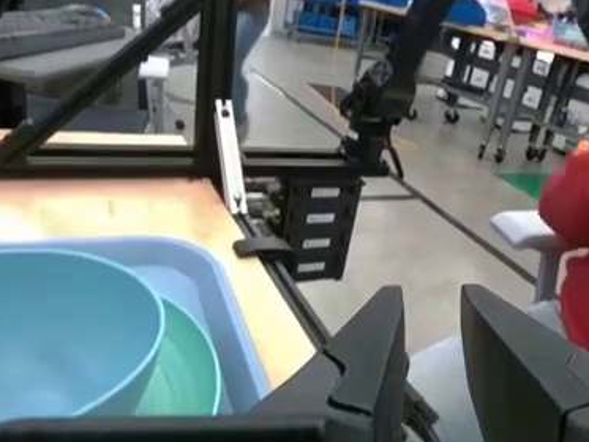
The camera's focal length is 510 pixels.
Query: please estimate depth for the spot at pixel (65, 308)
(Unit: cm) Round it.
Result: 34 centimetres.
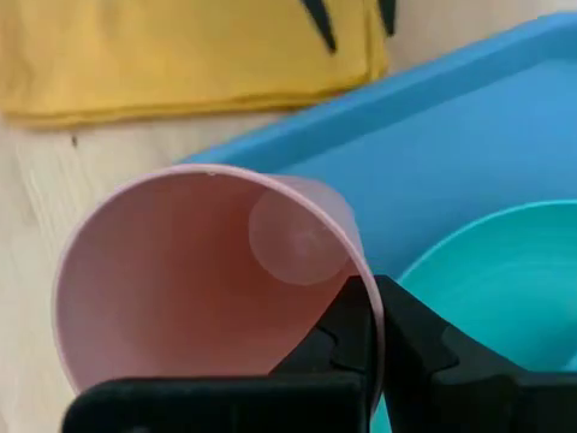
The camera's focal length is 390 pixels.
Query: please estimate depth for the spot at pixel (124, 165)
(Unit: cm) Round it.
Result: 24 centimetres.
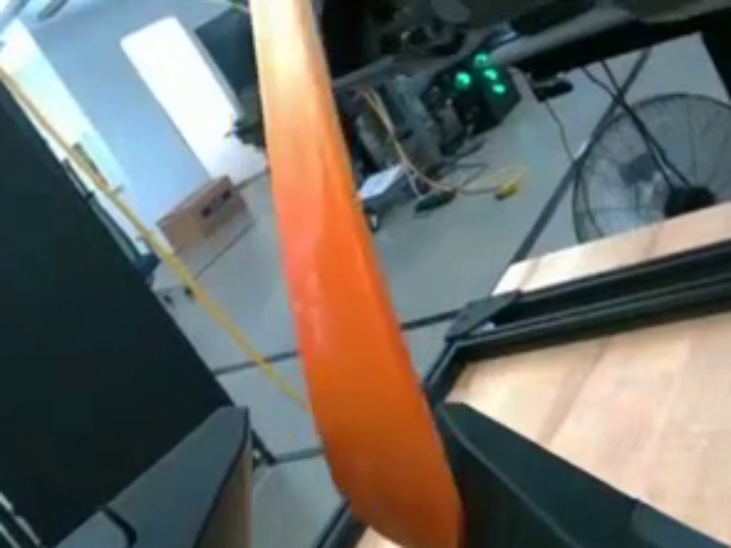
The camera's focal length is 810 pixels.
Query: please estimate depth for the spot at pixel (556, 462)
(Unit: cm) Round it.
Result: 9 centimetres.
